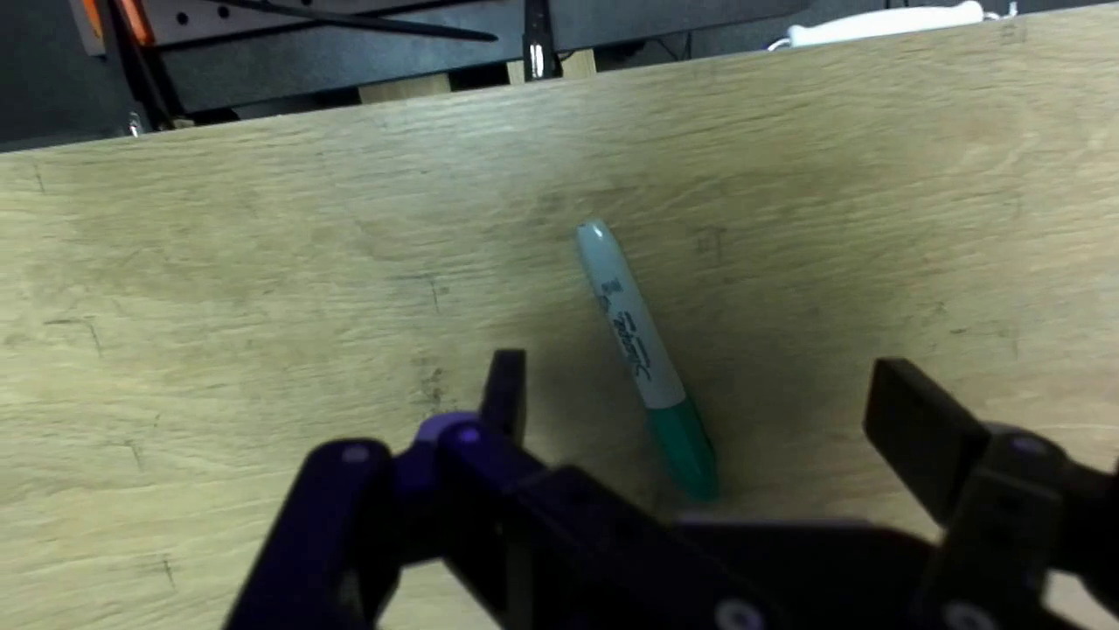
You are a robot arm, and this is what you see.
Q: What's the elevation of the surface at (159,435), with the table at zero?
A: roughly 0.0 cm
